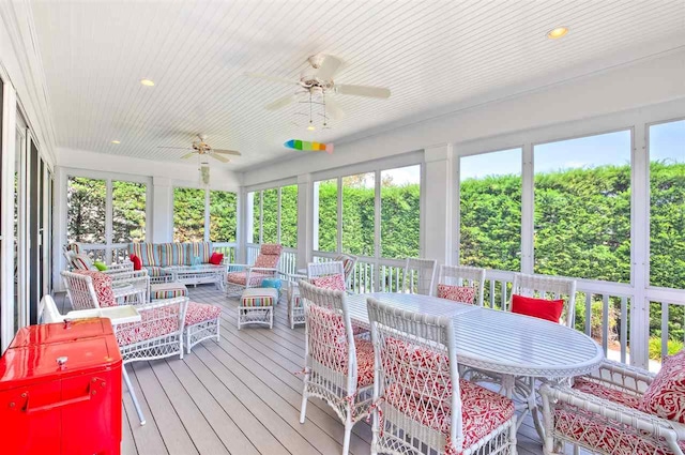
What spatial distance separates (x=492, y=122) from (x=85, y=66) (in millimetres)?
4384

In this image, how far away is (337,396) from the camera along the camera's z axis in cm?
219

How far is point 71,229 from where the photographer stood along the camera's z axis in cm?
714

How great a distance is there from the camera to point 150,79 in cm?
353

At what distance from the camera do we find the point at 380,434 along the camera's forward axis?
1907 millimetres

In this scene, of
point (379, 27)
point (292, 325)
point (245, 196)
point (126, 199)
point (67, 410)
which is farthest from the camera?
point (245, 196)

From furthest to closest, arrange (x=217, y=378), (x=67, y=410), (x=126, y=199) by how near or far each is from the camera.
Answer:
1. (x=126, y=199)
2. (x=217, y=378)
3. (x=67, y=410)

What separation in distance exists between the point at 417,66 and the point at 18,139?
3713mm

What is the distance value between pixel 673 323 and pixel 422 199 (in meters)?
2.89

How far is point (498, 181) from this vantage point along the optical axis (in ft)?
13.5

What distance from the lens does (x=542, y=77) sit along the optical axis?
3.39 metres

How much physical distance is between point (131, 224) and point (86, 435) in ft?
25.8

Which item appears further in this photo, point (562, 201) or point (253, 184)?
point (253, 184)

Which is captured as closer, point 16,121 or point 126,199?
point 16,121

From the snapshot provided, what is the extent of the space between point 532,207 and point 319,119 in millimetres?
3025

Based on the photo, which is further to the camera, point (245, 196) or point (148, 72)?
point (245, 196)

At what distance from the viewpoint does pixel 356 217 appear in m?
6.04

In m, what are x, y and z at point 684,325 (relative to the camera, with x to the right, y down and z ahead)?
(2.87, 0.83, 2.80)

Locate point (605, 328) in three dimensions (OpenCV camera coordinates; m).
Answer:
(2.55, 0.98, 3.24)

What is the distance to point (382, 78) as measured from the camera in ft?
11.4

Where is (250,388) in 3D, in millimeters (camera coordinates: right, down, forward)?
(-814, 1429, 2971)

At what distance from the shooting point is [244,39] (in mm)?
2748

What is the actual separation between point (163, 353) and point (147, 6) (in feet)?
10.6
